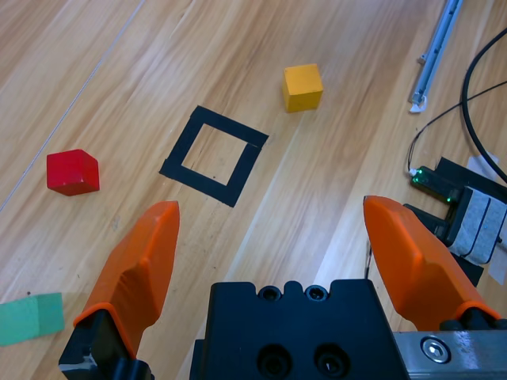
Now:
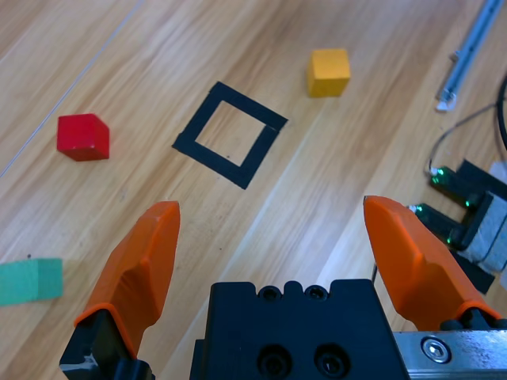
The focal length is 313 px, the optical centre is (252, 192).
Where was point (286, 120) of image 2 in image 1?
[267, 137]
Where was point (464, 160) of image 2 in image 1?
[441, 158]
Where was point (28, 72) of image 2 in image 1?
[16, 114]
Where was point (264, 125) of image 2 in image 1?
[246, 143]
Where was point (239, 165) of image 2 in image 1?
[225, 184]
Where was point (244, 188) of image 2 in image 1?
[232, 206]
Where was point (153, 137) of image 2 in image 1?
[140, 165]
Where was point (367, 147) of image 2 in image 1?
[347, 155]
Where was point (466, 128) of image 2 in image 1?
[440, 127]
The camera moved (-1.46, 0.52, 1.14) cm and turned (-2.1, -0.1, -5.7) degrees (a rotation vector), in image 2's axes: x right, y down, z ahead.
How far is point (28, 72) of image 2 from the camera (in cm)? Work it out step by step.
In image 1: (16, 114)
Lens distortion: small
Corrected for the turn = (16, 114) rotated by (2.1, 0.1, 5.7) degrees = (24, 78)
Parallax in y = 78 - 72 = 6 px, too small to triangulate
Estimated depth: about 39.4 cm
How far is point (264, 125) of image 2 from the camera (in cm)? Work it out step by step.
In image 1: (246, 143)
Lens distortion: small
Corrected for the turn = (246, 143) rotated by (2.1, 0.1, 5.7) degrees = (252, 131)
Parallax in x = 252 - 264 = -12 px
Pixels from centre = 252 - 252 = 0 px
Depth = (focal length * move right - pixels from centre * move ahead) / parallax = (313 * (-1.46) - 0 * 1.14) / (-12) = (-456.98 - 0) / (-12) = -456.98 / (-12) = 38.1 cm
